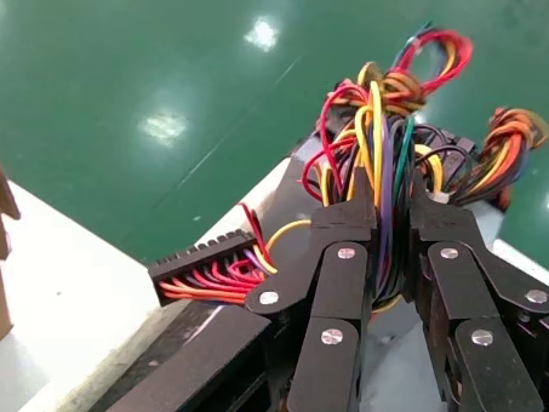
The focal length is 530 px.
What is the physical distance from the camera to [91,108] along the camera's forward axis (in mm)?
1414

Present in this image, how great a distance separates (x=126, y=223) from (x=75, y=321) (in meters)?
0.69

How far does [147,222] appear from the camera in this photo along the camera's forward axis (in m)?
1.24

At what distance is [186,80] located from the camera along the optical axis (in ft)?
5.05

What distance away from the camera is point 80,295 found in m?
0.57

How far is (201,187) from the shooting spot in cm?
132.7

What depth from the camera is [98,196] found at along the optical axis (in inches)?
49.36

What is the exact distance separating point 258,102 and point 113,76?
39.6 cm

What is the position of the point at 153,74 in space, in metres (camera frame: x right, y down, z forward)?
(-0.333, -0.371, 1.529)

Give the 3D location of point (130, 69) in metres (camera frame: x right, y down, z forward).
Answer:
(-0.393, -0.381, 1.524)

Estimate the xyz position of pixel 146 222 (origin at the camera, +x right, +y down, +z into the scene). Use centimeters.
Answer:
(-27.9, 3.5, 123.7)

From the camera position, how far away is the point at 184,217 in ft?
4.13

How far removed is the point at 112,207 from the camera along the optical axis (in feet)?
4.07

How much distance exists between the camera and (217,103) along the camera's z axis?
4.959 ft
